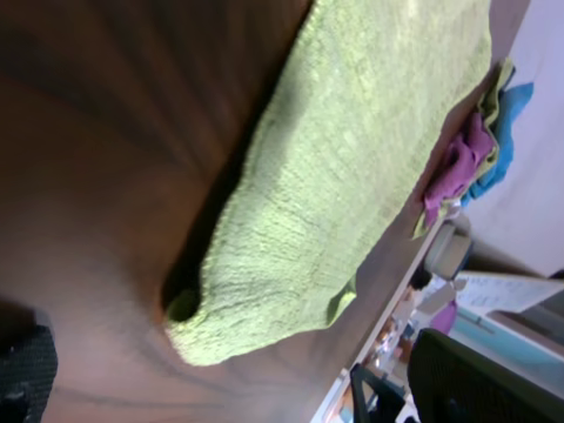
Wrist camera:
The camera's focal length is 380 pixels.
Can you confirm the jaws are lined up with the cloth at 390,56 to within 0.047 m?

No.

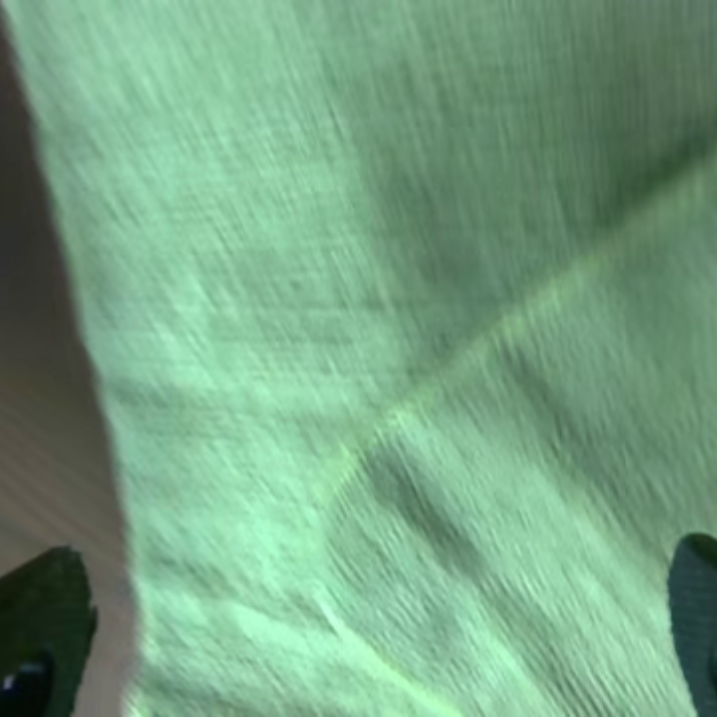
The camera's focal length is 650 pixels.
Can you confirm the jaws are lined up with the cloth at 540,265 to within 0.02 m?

No.

